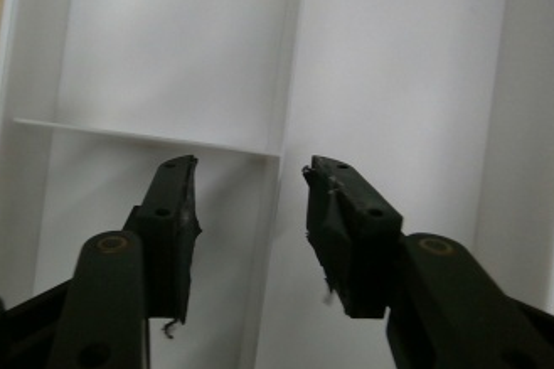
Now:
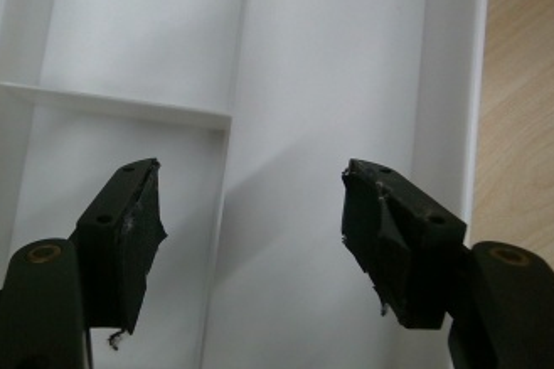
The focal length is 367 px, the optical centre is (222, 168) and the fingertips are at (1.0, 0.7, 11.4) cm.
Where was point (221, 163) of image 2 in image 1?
[266, 192]
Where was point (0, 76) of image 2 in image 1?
[14, 113]
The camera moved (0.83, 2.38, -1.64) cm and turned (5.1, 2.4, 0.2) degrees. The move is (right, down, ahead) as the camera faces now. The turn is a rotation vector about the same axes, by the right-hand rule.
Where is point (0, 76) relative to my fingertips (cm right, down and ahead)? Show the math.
Same point in image 1: (14, 113)
Lens distortion: small
Without the rotation = (14, 113) rotated by (-5.1, -2.4, -0.2) degrees = (-5, 146)
Parallax in y = 146 − 76 = 70 px
Pixels from centre = 146 − 168 = -22 px
Depth = (focal length × move down − pixels from centre × move ahead) / parallax = (367 × 2.38 − (-22) × (-1.64)) / 70 = (873.46 − 36.08) / 70 = 837.38 / 70 = 12.0 cm
Right of the camera = (x − centre x) × depth / focal length = (0 − 222) × 12.0 / 367 = -7.3 cm
Down from the camera = (y − centre y) × depth / focal length = (76 − 168) × 12.0 / 367 = -3.0 cm
From the fingertips = (right, down, depth) − fingertips = (-7.3, -3.0, 12.0) − (1.0, 0.7, 11.4) = (-8.3, -3.7, 0.6) cm
Between the fingers? no
